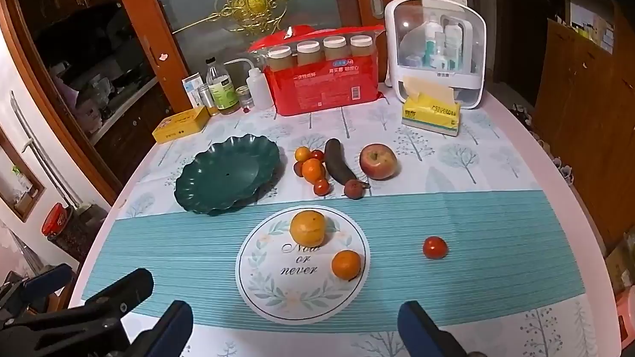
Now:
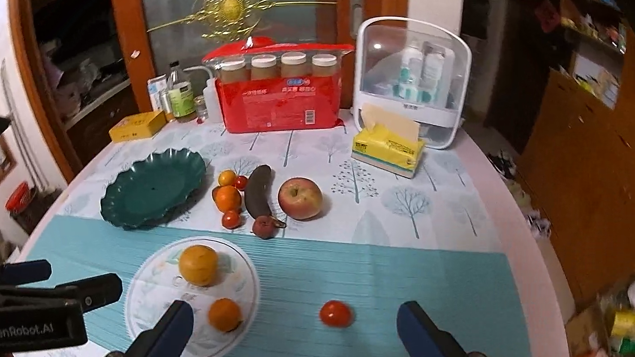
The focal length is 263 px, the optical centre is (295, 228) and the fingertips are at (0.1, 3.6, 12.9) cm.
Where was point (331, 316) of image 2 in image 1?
[433, 250]
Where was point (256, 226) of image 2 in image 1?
[348, 188]
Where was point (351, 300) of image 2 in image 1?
[442, 237]
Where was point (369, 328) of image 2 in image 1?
[462, 256]
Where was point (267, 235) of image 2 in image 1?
[358, 195]
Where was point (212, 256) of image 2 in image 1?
[322, 219]
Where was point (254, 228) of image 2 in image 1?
[346, 190]
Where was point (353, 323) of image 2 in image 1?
[450, 254]
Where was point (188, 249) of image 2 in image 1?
[298, 216]
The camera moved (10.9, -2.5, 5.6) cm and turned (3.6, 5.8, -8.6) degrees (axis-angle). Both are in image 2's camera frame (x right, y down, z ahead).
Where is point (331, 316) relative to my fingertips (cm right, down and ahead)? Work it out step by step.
Match in image 1: (433, 250)
Lens distortion: too large to triangulate
Depth by eye ≈ 28.5 cm
Right of the camera ≈ 4.1 cm
Down from the camera ≈ 10.0 cm
From the fingertips = (right, down, depth) − fingertips = (4.1, 10.0, 28.5) − (0.1, 3.6, 12.9) = (4.0, 6.4, 15.6) cm
Is that point where the fingertips would close? no
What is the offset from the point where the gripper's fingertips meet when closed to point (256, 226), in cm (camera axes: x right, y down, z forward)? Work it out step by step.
Match in image 1: (348, 188)
Lens distortion: small
Corrected for the turn = (348, 188) rotated by (-3.6, -5.8, 8.6) degrees = (325, 211)
Parallax in x = 325 − 256 = 69 px
Pixels from centre = 325 − 295 = 30 px
Depth = (focal length × move right − pixels from centre × move ahead) / parallax = (263 × 10.9 − 30 × 5.6) / 69 = (2866.7 − 168) / 69 = 2698.7 / 69 = 39.1 cm
Right of the camera = (x − centre x) × depth / focal length = (256 − 295) × 39.1 / 263 = -5.8 cm
Down from the camera = (y − centre y) × depth / focal length = (226 − 228) × 39.1 / 263 = -0.3 cm
From the fingertips = (right, down, depth) − fingertips = (-5.8, -0.3, 39.1) − (0.1, 3.6, 12.9) = (-5.9, -3.9, 26.2) cm
Is that point where the fingertips would close? no
